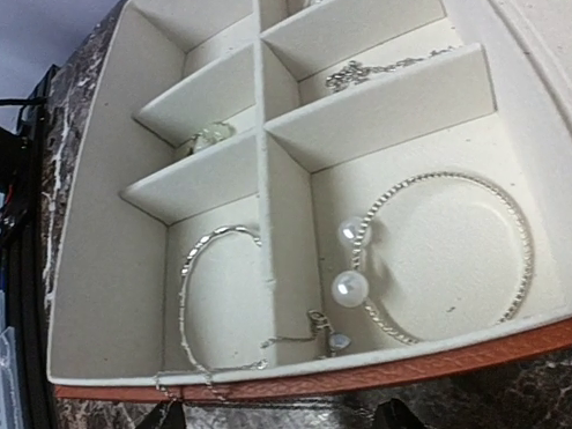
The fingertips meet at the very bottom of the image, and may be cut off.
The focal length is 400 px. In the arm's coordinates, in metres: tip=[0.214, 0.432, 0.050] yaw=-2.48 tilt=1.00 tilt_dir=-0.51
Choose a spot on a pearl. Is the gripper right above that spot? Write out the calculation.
Pearl: at (349, 285)
Going straight down, the gripper lands at: (339, 413)
Offset right in the image ≈ 0.010 m
Offset up in the image ≈ 0.042 m
Image right, in the arm's axes = (cos(yaw), sin(yaw)) = (cos(-2.48), sin(-2.48)) = (-0.789, -0.614)
Image up, in the arm's axes = (-sin(yaw), cos(yaw)) = (0.614, -0.789)
Move = offset right × image right + offset up × image up = 0.010 × (-0.789, -0.614) + 0.042 × (0.614, -0.789) = (0.018, -0.039) m
New position = tip + move = (0.214, 0.432) + (0.018, -0.039) = (0.232, 0.393) m
Distance to move = √(0.018² + (-0.039)²) = 0.043 m
Lined up (within 0.02 m)? 0.043 ≥ 0.02, so no
